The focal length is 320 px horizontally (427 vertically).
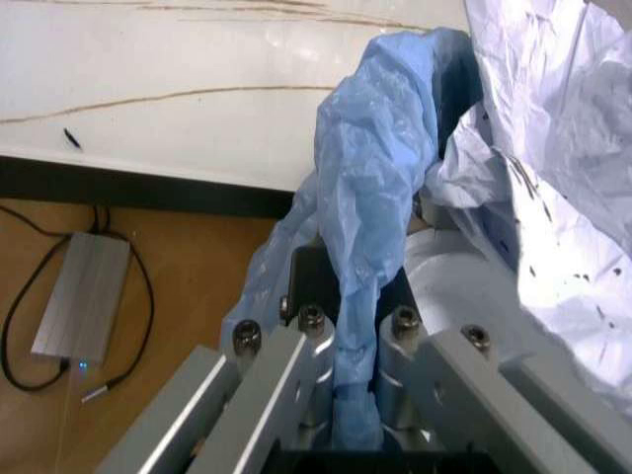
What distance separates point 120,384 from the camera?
2.523ft

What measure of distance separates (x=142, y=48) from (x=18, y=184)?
82mm

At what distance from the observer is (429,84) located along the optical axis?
98 millimetres

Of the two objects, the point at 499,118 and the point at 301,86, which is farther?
the point at 301,86

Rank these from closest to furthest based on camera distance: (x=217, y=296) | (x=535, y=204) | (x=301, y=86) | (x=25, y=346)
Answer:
(x=535, y=204)
(x=301, y=86)
(x=25, y=346)
(x=217, y=296)

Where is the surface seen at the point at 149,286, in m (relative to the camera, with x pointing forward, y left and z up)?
(0.889, 0.456, -0.101)

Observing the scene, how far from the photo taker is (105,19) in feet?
0.591

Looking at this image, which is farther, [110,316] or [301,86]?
[110,316]

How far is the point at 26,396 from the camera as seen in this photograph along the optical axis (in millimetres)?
692

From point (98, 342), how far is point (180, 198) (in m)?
0.746

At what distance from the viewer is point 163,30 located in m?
0.194

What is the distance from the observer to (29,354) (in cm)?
72.4

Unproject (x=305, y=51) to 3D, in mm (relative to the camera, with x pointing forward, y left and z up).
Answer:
(242, 6, 106)

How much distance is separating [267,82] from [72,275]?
0.820 m

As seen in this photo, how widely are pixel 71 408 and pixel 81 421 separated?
3.2 centimetres

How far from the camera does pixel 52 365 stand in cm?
73.2

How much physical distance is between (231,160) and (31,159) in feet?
0.287

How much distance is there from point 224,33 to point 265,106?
0.053m

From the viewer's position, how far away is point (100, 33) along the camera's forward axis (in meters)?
0.175

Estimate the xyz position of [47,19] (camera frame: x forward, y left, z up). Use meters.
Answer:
(0.166, 0.138, 0.086)

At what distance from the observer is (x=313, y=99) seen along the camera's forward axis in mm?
223

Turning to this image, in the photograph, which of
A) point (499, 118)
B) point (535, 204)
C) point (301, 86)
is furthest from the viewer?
point (301, 86)

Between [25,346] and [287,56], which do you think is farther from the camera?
[25,346]
